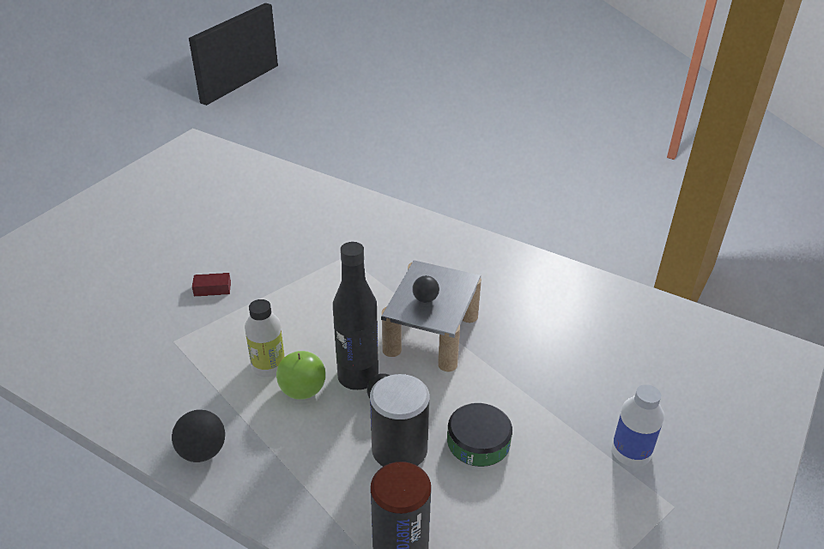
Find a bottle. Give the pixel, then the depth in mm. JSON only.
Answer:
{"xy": [354, 322], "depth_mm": 1014}

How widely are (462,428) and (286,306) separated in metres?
0.387

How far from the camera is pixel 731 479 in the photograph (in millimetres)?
985

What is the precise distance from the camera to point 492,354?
1156 millimetres

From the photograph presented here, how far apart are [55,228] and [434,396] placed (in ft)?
2.597

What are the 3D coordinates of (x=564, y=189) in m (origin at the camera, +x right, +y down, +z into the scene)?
(0.583, -0.327, 2.933)

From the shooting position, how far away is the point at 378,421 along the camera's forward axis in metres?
0.939

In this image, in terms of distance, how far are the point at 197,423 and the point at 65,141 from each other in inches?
102.84

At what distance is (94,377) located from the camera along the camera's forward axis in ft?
3.647

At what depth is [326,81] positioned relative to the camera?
3654mm

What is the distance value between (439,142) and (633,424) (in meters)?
2.371

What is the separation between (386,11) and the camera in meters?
4.377

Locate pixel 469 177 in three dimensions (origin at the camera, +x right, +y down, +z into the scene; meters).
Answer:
(0.223, -0.377, 2.988)

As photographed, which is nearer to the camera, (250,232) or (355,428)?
(355,428)

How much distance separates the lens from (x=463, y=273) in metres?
1.183

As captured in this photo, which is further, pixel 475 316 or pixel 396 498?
pixel 475 316

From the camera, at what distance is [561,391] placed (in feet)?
3.607

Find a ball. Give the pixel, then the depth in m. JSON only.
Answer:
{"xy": [426, 289], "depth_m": 1.101}

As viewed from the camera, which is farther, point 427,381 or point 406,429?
point 427,381
